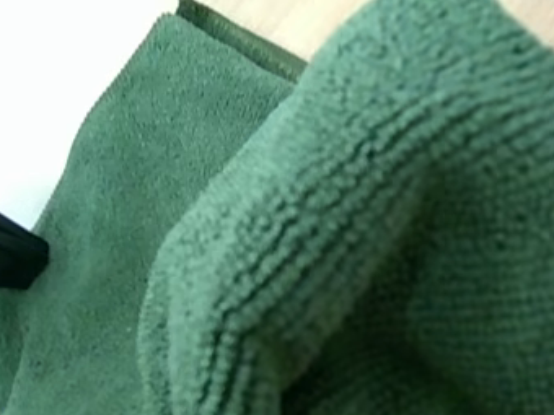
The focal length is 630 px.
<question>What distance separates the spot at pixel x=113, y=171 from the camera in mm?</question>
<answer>289</answer>
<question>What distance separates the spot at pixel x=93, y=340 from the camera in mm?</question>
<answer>254</answer>
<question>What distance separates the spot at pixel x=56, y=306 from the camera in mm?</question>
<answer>273</answer>
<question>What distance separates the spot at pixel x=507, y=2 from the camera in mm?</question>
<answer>259</answer>
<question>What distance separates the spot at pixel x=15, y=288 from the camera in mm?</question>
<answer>298</answer>
